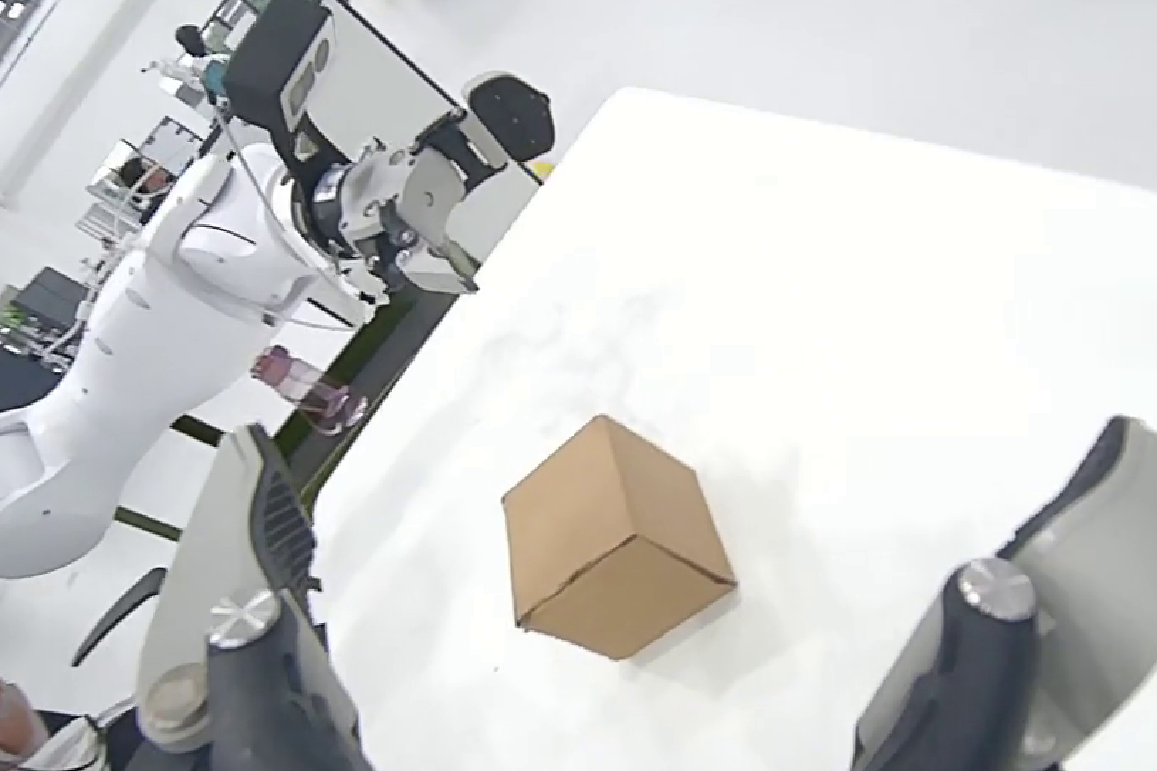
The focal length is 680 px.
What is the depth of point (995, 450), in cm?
29.2
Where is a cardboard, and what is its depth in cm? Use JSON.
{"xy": [616, 551], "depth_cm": 30.5}
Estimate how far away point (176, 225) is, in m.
0.45
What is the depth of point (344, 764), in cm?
6.4
